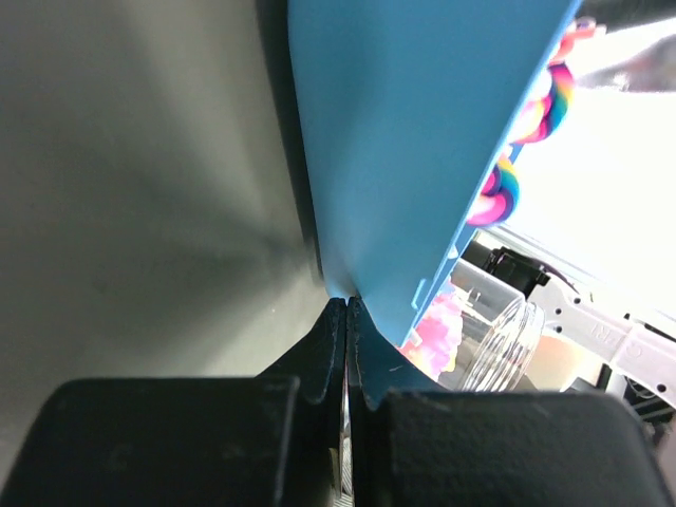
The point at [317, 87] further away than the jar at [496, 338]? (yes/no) No
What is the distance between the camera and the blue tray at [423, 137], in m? Approximately 0.07 metres
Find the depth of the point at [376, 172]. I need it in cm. Approximately 8 centimetres
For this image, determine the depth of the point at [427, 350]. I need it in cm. Approximately 23 centimetres
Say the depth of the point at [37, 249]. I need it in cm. Approximately 5 centimetres
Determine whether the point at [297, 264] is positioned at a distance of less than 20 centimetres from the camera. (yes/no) Yes
